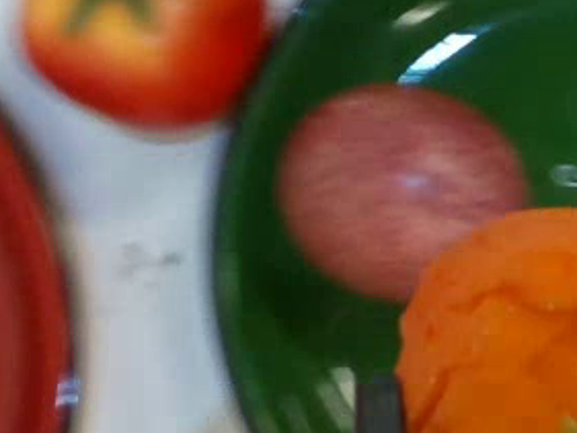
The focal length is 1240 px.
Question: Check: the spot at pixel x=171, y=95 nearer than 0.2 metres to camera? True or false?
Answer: False.

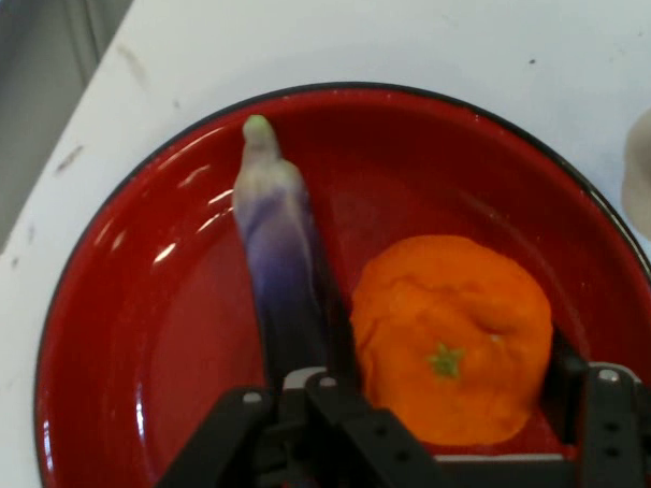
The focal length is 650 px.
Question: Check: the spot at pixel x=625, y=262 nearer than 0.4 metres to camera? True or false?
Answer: True.

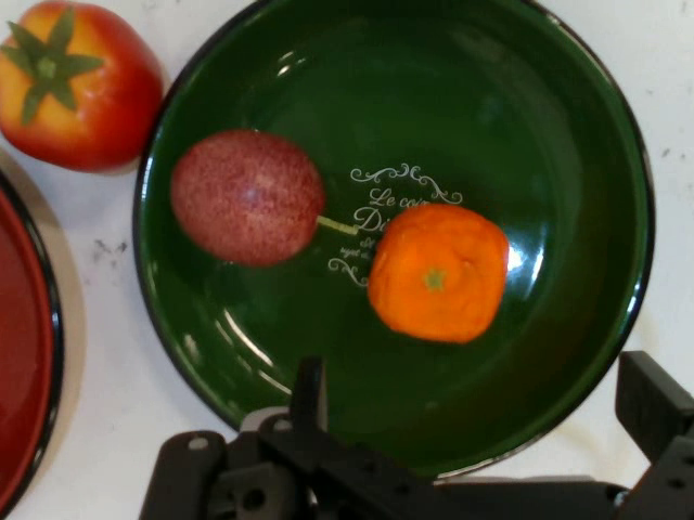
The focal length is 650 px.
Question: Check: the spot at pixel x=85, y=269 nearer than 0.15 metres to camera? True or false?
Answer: False.

